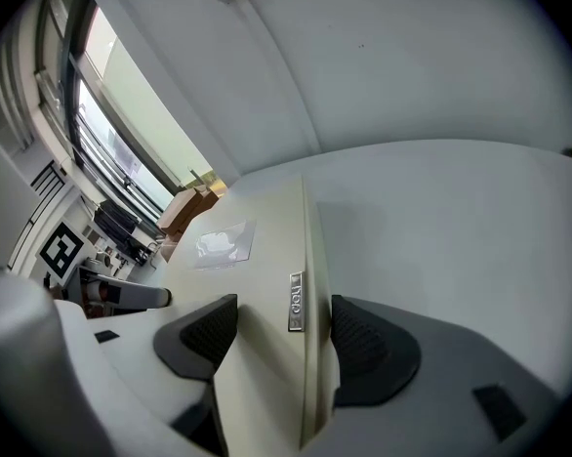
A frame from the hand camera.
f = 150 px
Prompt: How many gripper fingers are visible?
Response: Two

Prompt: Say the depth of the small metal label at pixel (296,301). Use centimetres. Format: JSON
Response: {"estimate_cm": 8.7}

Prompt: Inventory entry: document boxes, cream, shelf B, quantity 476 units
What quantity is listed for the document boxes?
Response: 476 units

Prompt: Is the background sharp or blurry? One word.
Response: Blurry

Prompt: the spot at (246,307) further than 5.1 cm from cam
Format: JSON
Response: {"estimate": true}

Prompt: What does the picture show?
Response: A gripper with two dark fingers is around a pale, flat box-like object on a white surface, with a window and a cluttered room in the background.

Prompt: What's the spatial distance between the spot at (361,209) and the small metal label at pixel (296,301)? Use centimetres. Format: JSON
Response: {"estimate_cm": 16.2}

